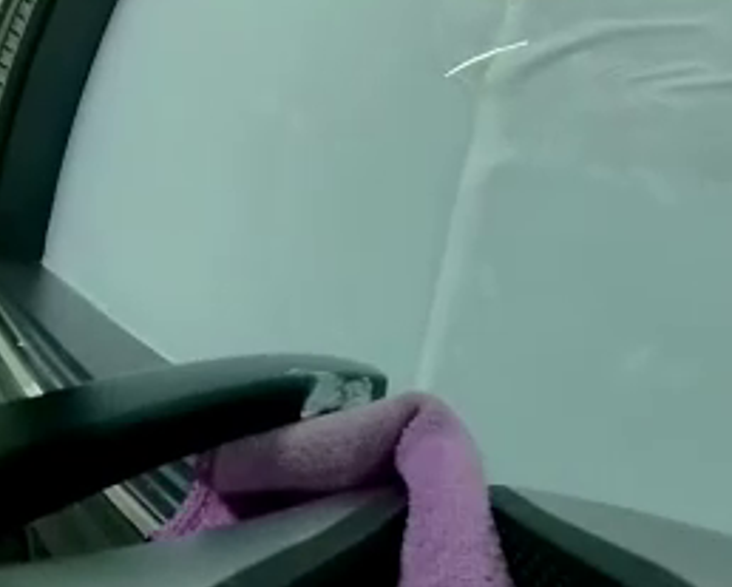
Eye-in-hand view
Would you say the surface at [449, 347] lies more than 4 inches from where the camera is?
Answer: yes
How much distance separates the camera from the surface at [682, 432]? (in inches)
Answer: About 4.6 inches.
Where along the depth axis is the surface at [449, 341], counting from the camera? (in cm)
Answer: It's 16.6 centimeters away.
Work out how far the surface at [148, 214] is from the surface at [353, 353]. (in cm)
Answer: 18.9 centimeters
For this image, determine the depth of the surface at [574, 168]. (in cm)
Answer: Approximately 14.0 centimeters.
